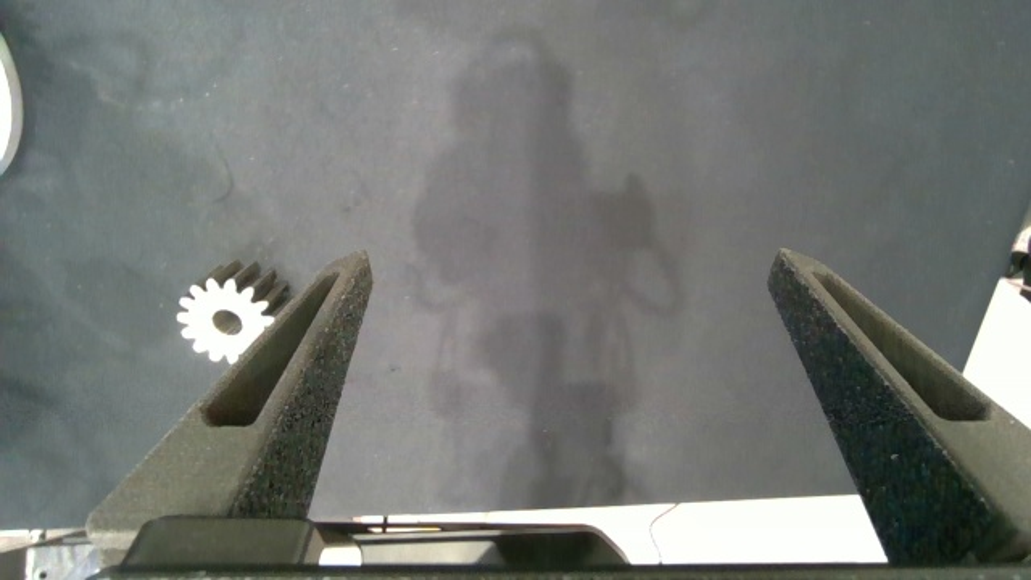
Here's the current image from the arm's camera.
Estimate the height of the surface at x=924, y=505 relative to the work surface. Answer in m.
Its height is 0.232m.

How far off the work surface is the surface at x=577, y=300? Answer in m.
Its height is 0.000m.

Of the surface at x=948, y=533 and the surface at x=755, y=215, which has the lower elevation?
The surface at x=755, y=215 is lower.

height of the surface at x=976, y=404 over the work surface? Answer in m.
It's 0.223m up.

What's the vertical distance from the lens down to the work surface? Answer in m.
It's 0.287m up.

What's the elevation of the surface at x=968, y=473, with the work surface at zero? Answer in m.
It's 0.236m up.

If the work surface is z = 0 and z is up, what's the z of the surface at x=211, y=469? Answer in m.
Its height is 0.230m.

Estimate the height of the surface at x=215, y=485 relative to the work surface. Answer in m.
It's 0.233m up.

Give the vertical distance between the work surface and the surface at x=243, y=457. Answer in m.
It's 0.228m up.

